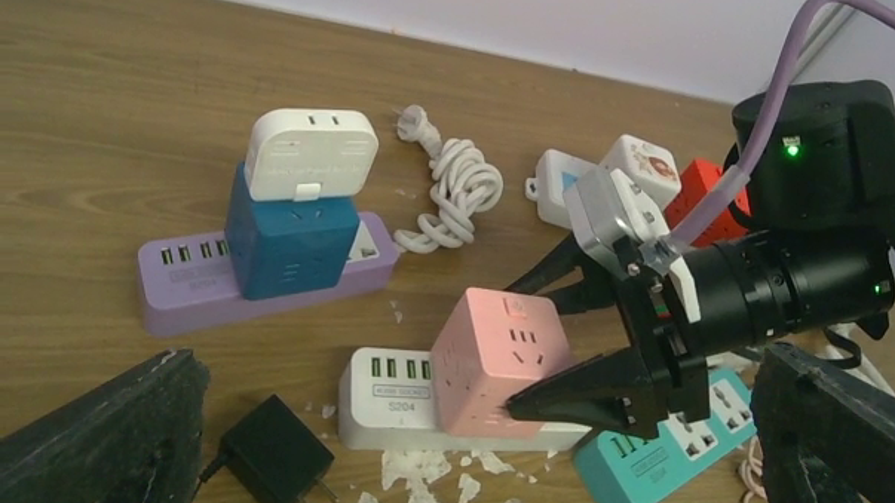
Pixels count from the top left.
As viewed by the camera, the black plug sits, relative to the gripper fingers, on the left.
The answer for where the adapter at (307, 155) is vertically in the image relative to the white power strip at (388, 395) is up.
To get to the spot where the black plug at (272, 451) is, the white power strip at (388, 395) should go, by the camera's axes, 5 cm left, 1 cm down and 4 cm back.
